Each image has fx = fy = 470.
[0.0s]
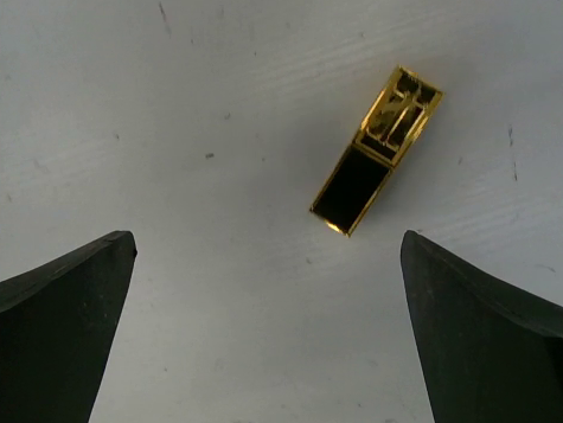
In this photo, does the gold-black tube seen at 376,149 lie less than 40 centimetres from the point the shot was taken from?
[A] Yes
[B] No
A
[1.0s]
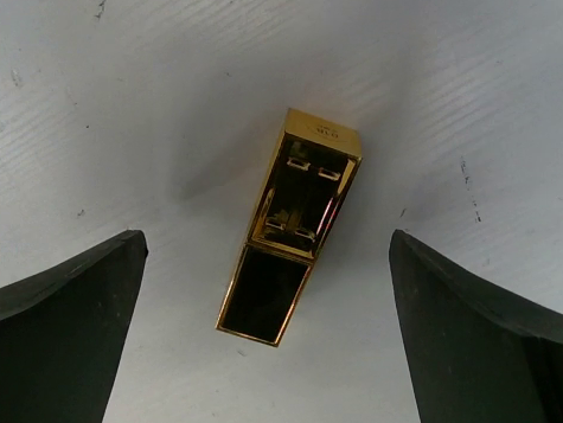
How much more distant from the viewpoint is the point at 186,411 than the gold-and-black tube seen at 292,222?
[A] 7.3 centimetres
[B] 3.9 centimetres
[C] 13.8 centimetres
A
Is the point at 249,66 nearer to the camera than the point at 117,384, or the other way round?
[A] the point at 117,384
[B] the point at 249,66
B
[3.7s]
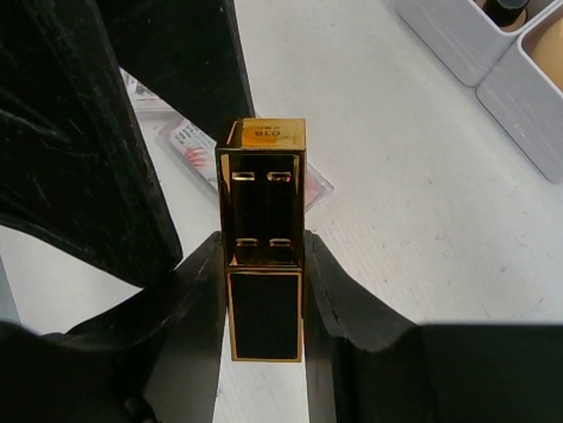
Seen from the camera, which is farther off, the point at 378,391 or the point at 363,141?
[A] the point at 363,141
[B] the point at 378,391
A
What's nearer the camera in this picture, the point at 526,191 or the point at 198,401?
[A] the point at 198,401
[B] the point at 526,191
A
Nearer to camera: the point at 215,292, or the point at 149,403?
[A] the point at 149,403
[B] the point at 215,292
A
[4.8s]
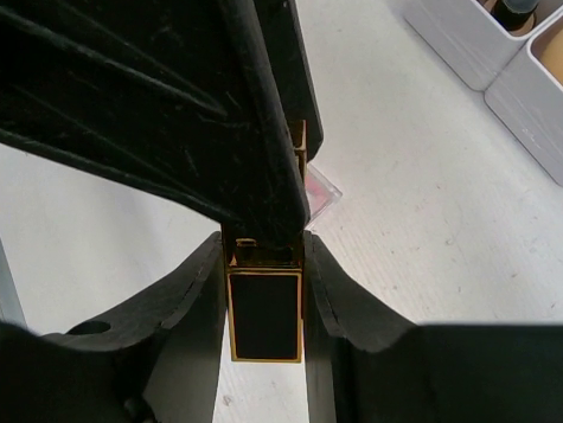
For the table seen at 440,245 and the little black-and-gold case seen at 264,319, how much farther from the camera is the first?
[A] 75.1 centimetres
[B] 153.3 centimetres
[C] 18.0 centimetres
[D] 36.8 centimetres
C
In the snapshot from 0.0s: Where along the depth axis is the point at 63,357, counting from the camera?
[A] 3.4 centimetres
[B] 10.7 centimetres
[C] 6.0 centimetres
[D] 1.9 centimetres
B
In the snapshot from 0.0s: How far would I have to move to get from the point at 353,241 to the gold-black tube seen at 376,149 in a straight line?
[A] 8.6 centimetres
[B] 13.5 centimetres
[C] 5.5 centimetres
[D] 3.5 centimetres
C
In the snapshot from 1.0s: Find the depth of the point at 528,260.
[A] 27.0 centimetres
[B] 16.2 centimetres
B
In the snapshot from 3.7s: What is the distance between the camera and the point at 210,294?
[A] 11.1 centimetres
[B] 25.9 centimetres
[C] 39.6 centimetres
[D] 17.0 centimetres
A
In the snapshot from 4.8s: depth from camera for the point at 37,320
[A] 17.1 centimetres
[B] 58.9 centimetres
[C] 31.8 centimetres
C
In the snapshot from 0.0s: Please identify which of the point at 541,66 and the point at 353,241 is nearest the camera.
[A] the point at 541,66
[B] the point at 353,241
A
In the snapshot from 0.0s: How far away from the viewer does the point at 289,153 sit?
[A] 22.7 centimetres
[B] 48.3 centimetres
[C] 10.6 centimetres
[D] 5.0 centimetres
A
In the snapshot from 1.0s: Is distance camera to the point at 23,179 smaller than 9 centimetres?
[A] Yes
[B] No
B
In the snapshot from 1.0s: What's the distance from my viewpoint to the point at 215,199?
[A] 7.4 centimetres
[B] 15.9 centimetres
B
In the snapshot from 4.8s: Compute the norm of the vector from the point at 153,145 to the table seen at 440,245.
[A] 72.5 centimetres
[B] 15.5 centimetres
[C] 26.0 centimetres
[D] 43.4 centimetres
C
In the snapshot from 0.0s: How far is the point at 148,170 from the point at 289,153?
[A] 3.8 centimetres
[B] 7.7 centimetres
B
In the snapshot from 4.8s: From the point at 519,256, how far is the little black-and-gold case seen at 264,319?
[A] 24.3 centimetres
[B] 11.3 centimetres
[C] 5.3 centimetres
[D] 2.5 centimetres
A
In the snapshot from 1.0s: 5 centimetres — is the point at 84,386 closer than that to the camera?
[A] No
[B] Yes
A
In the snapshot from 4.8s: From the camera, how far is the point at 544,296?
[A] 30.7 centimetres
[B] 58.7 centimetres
A
